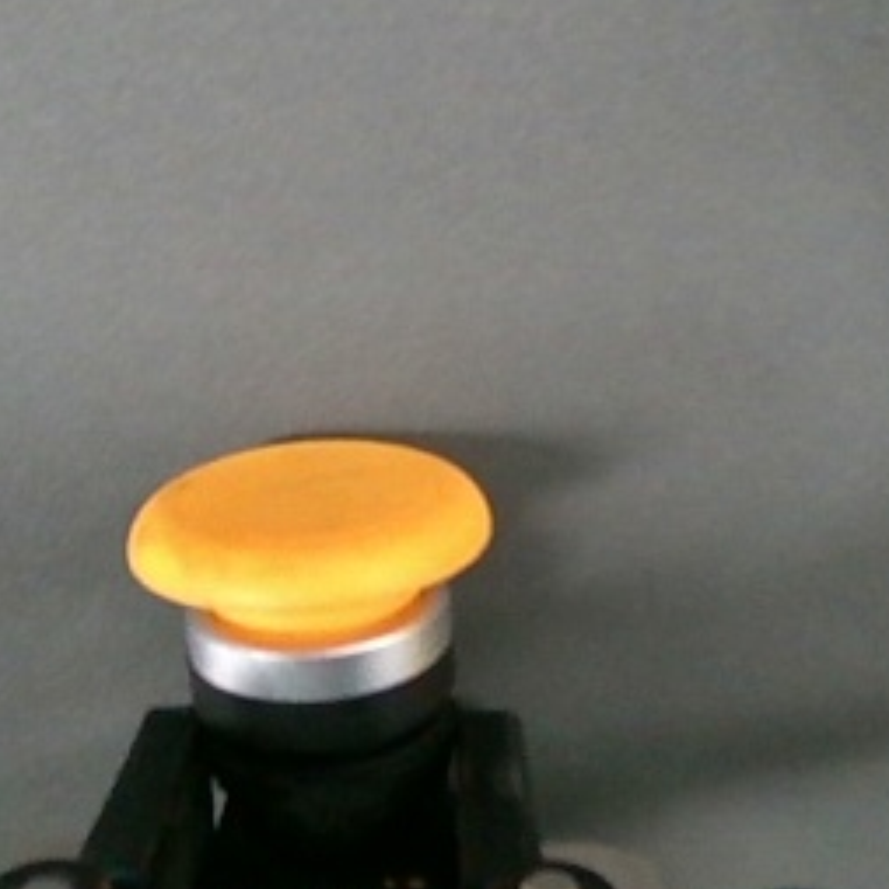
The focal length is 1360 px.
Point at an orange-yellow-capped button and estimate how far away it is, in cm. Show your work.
Location: (306, 544)
Opposite edges: (127, 542), (484, 542)
Apparent size = 484 - 127 = 357 px
True size ~ 3.8 cm
Depth = focal length * true size / apparent size = 1360 * 3.8 / 357 = 14.5 cm
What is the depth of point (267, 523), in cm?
14.4
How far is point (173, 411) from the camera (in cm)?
16.1
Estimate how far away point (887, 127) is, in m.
0.15
